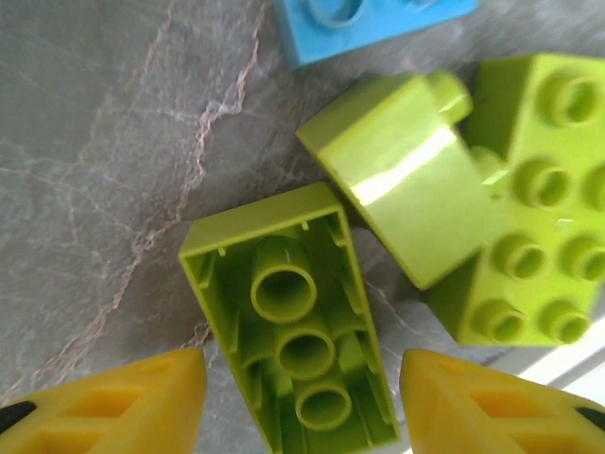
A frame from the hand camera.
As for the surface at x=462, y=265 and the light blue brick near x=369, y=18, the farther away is the surface at x=462, y=265.
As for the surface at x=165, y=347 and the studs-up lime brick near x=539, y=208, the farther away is the surface at x=165, y=347.
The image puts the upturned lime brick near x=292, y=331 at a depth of 79 mm.
